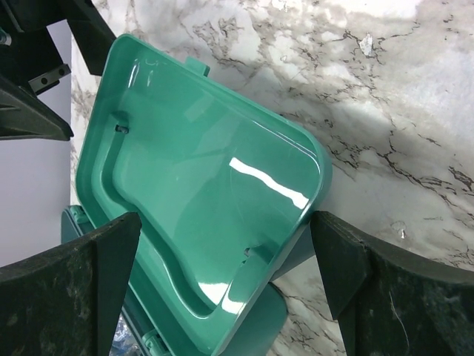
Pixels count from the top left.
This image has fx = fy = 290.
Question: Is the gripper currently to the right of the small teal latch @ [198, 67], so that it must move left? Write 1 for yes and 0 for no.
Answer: 1

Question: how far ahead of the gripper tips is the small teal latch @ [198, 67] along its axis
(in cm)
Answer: around 9.0 cm

